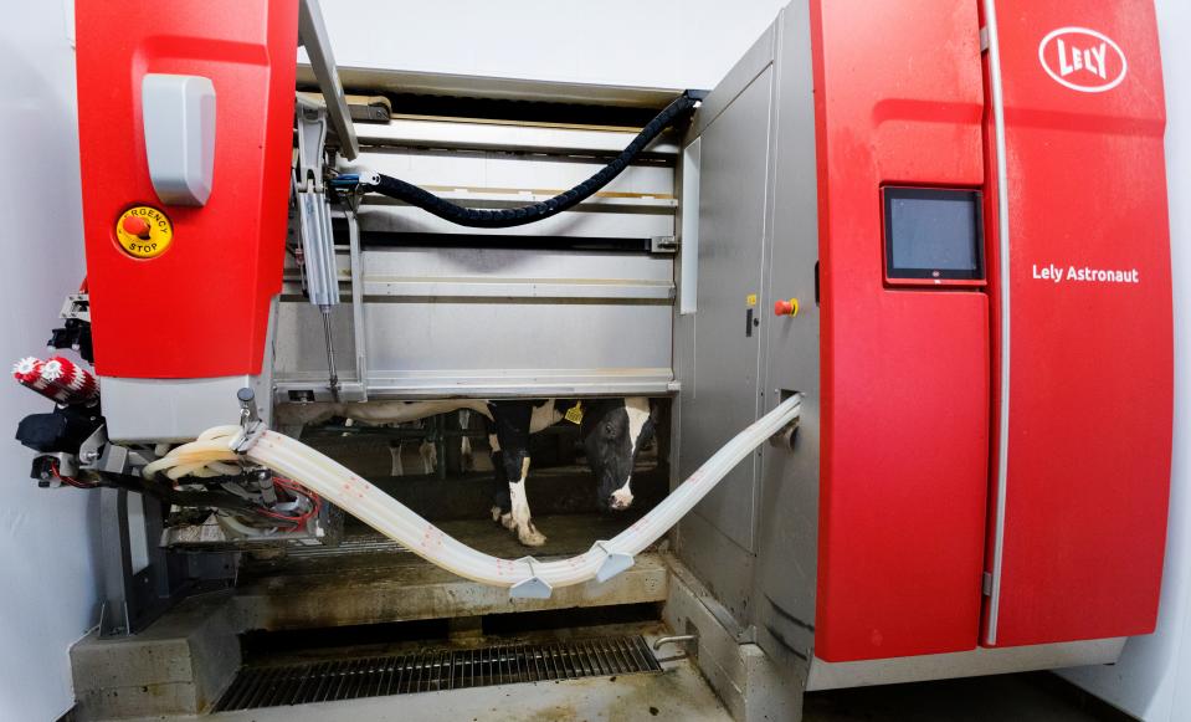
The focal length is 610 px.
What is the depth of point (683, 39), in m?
1.794
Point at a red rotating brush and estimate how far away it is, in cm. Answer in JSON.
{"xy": [56, 379], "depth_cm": 102.3}
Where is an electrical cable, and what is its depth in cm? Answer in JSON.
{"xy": [528, 210], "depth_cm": 179.9}
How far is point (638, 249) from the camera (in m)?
2.033
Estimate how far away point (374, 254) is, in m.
1.891
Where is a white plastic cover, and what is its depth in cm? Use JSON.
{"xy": [179, 136], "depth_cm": 94.9}
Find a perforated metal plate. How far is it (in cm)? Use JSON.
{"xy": [435, 672], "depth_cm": 173.7}
